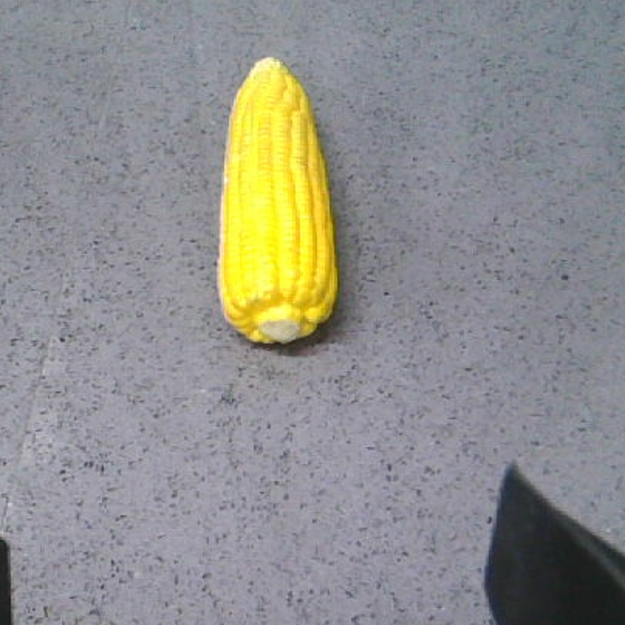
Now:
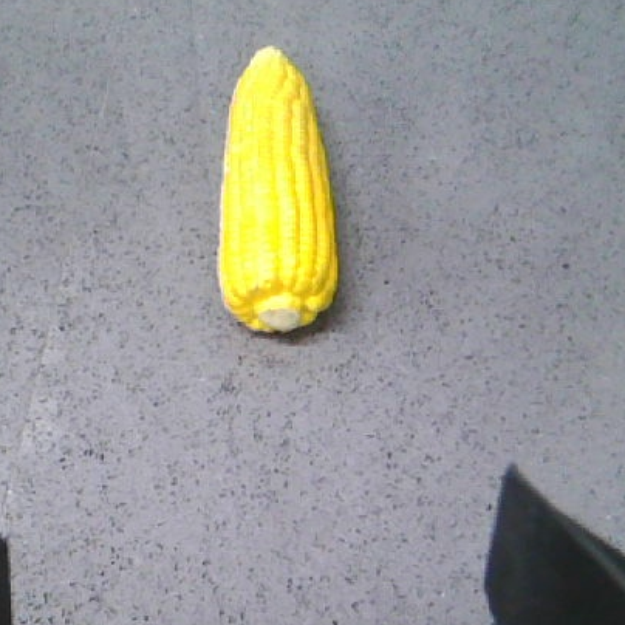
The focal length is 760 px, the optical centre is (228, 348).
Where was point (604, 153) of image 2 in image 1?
[602, 164]
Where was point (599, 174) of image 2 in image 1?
[598, 184]
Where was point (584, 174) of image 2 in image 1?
[582, 184]
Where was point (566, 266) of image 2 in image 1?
[565, 277]
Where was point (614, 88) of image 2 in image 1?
[613, 99]
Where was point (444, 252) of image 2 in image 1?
[444, 263]
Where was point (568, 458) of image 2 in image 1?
[568, 470]
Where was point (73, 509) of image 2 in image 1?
[73, 522]
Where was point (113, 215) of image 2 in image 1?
[114, 226]
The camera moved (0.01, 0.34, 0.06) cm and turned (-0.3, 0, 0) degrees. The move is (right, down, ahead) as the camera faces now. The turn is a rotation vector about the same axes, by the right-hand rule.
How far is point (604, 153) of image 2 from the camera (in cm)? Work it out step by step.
In image 1: (602, 164)
Lens distortion: small
With the camera's turn undone = (602, 164) rotated by (0.3, 0, 0) degrees = (602, 160)
Disparity in y = 160 - 153 = 7 px, too small to triangulate
Depth by eye ≈ 39.8 cm
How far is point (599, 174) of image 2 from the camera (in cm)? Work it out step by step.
In image 1: (598, 184)
Lens distortion: small
With the camera's turn undone = (598, 184) rotated by (0.3, 0, 0) degrees = (598, 180)
Disparity in y = 180 - 174 = 6 px, too small to triangulate
Depth by eye ≈ 38.9 cm
